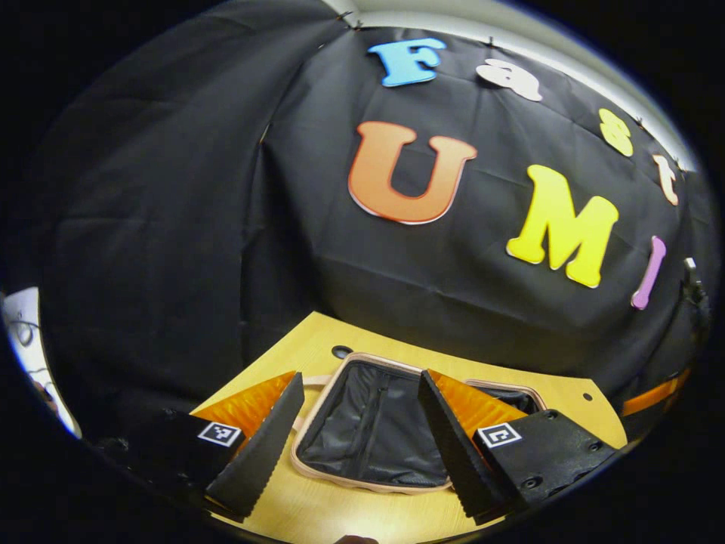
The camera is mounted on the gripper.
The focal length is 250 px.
Query: What distance separates the spot at pixel (384,247) from the camera?
1: 23.2 inches
2: 11.5 inches
3: 46.7 inches
4: 94.0 inches
Result: 1
Query: What distance separates the spot at pixel (210,302) from the camera?
1: 63.1 inches
2: 22.6 inches
3: 37.8 inches
4: 105.5 inches
Result: 2
Query: What distance separates the spot at pixel (556,335) from the camera?
1: 20.0 inches
2: 32.5 inches
3: 12.4 inches
Result: 1
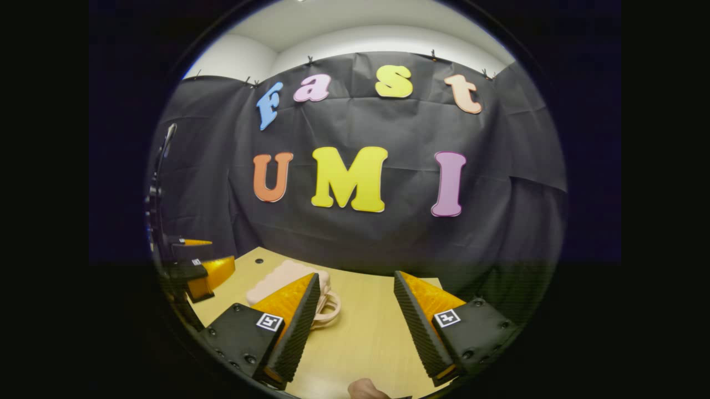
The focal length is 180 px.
Query: What distance separates the spot at pixel (384,82) from the camera?
1: 19.0 inches
2: 27.4 inches
Result: 2
Query: What distance separates the spot at pixel (444,96) from the camera?
1: 40.1 inches
2: 25.1 inches
Result: 2
Query: What distance separates the spot at pixel (408,200) from the camera?
1: 31.5 inches
2: 17.1 inches
Result: 1
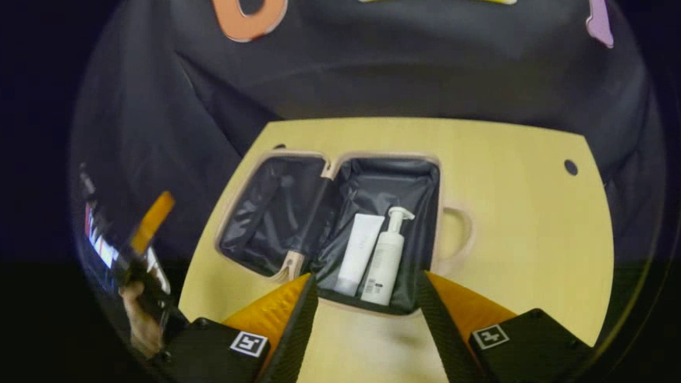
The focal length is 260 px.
Query: What distance separates the wooden table at (520,215) from the camera?
1: 9.6 inches
2: 15.5 inches
3: 40.7 inches
4: 25.1 inches
Result: 2
Query: What distance separates the spot at pixel (212,32) from the camera?
1: 75.3 inches
2: 18.9 inches
3: 29.9 inches
4: 47.4 inches
Result: 2
Query: What distance separates the spot at pixel (295,292) from the camera?
1: 2.3 inches
2: 4.8 inches
3: 3.3 inches
Result: 2
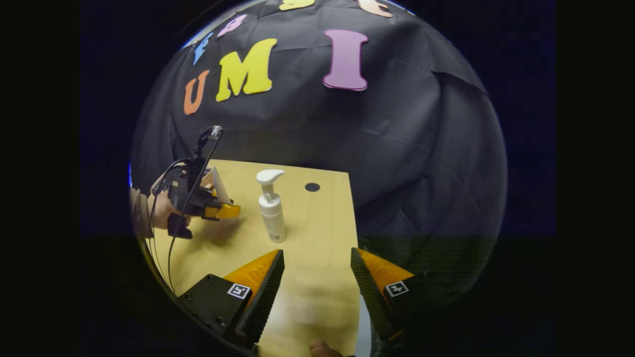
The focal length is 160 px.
Query: What distance separates the spot at pixel (337,258) from the camera?
1: 14.5 inches
2: 28.3 inches
3: 3.8 inches
4: 7.4 inches
Result: 1
Query: What distance separates the wooden table at (307,277) from the camera?
1: 12.5 inches
2: 6.0 inches
Result: 1
Query: What distance separates the pump bottle at (272,210) from the camera?
1: 21.3 inches
2: 12.7 inches
Result: 2
